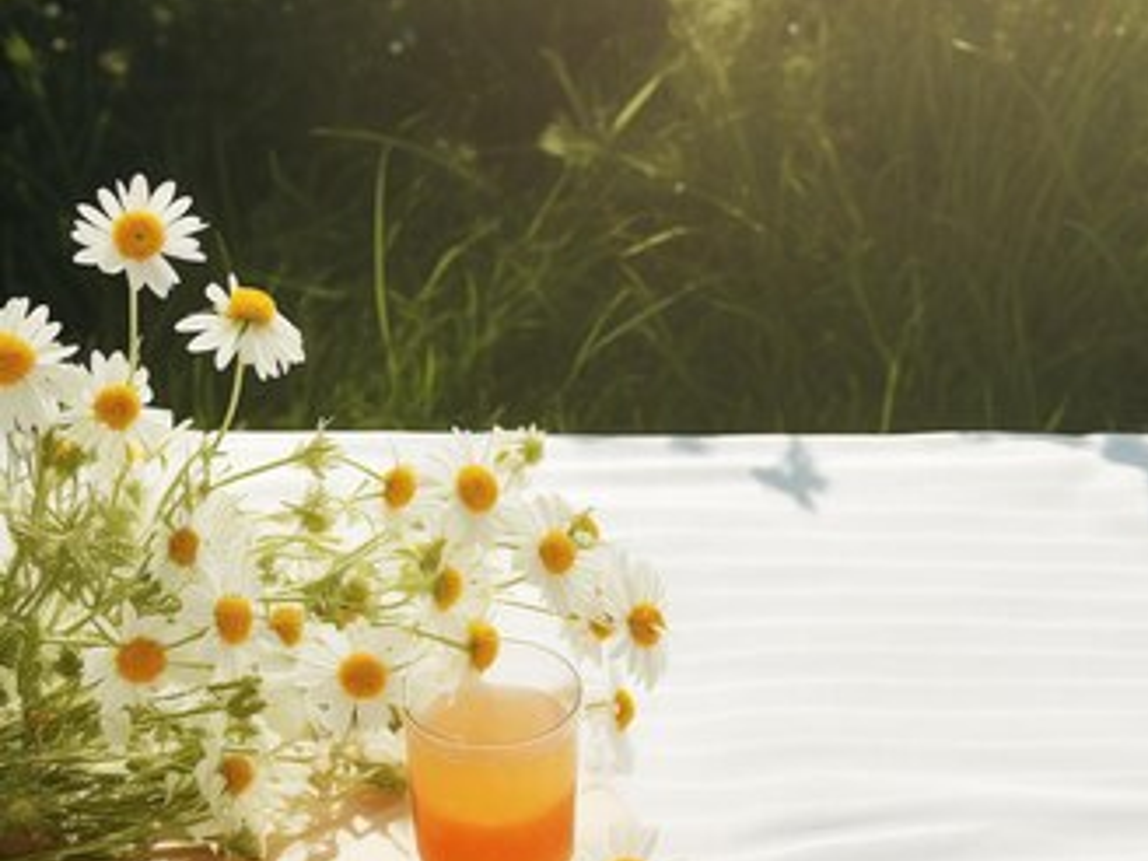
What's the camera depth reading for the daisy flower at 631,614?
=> About 1.27 meters.
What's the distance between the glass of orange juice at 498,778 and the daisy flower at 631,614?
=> About 0.08 meters.
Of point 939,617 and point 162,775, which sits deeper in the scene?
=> Point 939,617.
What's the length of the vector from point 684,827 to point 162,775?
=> About 0.20 meters.
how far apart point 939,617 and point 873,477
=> About 0.14 meters.
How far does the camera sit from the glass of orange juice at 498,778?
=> About 1.24 meters.
